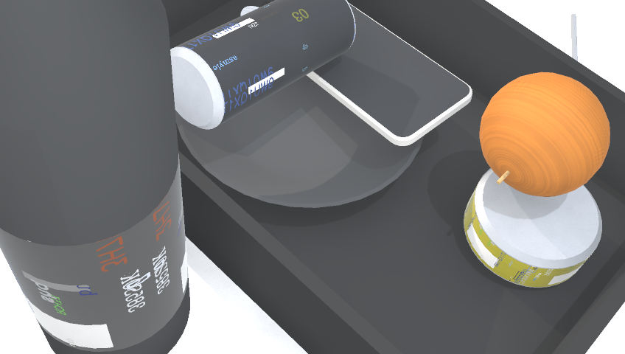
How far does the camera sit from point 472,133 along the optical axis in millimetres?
551

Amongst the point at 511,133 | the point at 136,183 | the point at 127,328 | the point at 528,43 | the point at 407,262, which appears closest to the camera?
the point at 136,183

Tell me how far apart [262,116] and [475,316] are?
0.675ft

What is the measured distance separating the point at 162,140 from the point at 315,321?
0.535 feet

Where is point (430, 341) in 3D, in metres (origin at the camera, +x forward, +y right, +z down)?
(0.452, 0.073, 0.102)

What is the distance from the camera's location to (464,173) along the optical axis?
0.528 m

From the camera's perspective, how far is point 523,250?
1.493 feet

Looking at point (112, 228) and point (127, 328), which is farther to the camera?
point (127, 328)

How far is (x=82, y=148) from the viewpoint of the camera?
9.77 inches

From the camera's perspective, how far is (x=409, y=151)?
0.505 m

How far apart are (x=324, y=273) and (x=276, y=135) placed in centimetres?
11.3

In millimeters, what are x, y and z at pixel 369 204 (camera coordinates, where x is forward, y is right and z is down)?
(505, 40, 19)

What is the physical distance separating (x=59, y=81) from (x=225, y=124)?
297 millimetres

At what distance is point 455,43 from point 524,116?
0.154 metres

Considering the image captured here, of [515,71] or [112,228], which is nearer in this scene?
[112,228]

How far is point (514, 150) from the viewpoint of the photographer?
43.2 centimetres

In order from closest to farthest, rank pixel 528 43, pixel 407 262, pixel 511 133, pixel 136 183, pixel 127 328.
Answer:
pixel 136 183
pixel 127 328
pixel 511 133
pixel 407 262
pixel 528 43

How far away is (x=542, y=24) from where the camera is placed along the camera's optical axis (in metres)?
0.634

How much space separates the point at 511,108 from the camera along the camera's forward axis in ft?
1.423

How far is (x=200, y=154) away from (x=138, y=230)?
181 mm

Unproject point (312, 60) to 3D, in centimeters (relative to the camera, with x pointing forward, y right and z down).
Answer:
(47.4, 0.0, -7.6)

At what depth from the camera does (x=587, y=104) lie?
427mm
